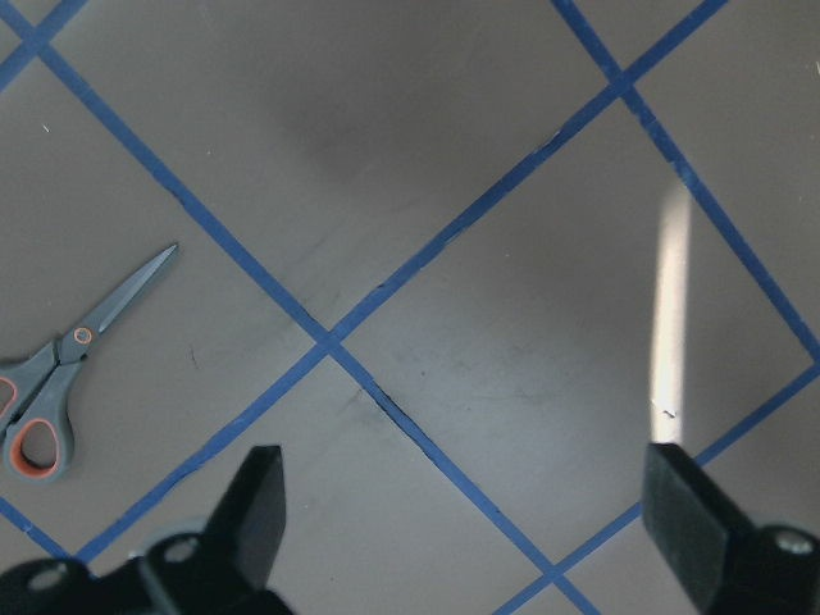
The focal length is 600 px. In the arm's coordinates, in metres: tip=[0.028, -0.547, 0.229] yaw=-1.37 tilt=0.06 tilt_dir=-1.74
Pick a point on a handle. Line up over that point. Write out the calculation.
Handle: at (46, 410)
Spot straight below the gripper: (426, 286)
Error right in the picture: about -0.240 m
Error up in the picture: about -0.070 m
Picture right, in the arm's axes = (cos(yaw), sin(yaw)) = (cos(-1.37), sin(-1.37)) = (0.199, -0.980)
Picture up, in the arm's axes = (-sin(yaw), cos(yaw)) = (0.980, 0.199)
Move = error right * picture right + error up * picture up = -0.240 * (0.199, -0.980) + (-0.070) * (0.980, 0.199) = (-0.116, 0.221) m
Target = tip + move = (0.028, -0.547) + (-0.116, 0.221) = (-0.088, -0.326) m
Distance to move = sqrt((-0.116)^2 + 0.221^2) = 0.250 m
Lined up before moving (within 0.02 m)? 0.250 >= 0.02, so no
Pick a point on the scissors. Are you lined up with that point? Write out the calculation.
Scissors: at (41, 381)
Spot straight below the gripper: (426, 286)
Error right in the picture: about -0.241 m
Error up in the picture: about -0.051 m
Picture right, in the arm's axes = (cos(yaw), sin(yaw)) = (cos(-1.37), sin(-1.37)) = (0.199, -0.980)
Picture up, in the arm's axes = (-sin(yaw), cos(yaw)) = (0.980, 0.199)
Move = error right * picture right + error up * picture up = -0.241 * (0.199, -0.980) + (-0.051) * (0.980, 0.199) = (-0.098, 0.226) m
Target = tip + move = (0.028, -0.547) + (-0.098, 0.226) = (-0.070, -0.321) m
Distance to move = sqrt((-0.098)^2 + 0.226^2) = 0.246 m
Lined up (within 0.02 m)? 0.246 >= 0.02, so no
